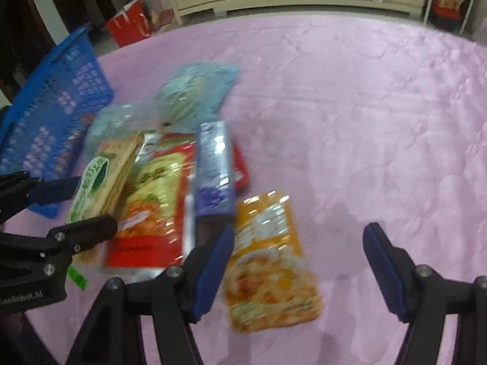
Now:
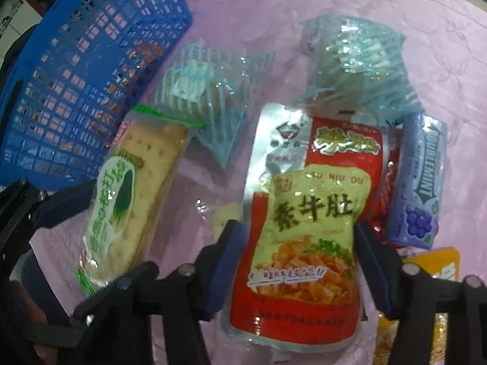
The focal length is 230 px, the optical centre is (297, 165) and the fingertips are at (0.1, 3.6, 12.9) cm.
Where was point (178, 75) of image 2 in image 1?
[94, 126]
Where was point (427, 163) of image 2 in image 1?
[208, 153]
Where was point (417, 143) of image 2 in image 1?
[201, 142]
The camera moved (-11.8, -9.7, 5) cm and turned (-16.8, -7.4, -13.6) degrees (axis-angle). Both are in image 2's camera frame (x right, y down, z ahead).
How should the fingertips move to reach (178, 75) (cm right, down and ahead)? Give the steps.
Match in image 1: (94, 126)
Lens distortion: too large to triangulate
Depth by eye ≈ 12.6 cm
Right of the camera ≈ -7.8 cm
Down from the camera ≈ -5.8 cm
From the fingertips = (right, down, depth) - fingertips = (-7.8, -5.8, 12.6) - (0.1, 3.6, 12.9) = (-7.9, -9.4, -0.3) cm
Is that point where the fingertips would close? no
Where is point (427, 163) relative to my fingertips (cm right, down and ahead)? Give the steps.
Match in image 1: (208, 153)
Lens distortion: too large to triangulate
Depth by eye ≈ 11.2 cm
Right of the camera ≈ 7.2 cm
Down from the camera ≈ -0.1 cm
From the fingertips = (right, down, depth) - fingertips = (7.2, -0.1, 11.2) - (0.1, 3.6, 12.9) = (7.1, -3.7, -1.7) cm
Is that point where the fingertips would close? no
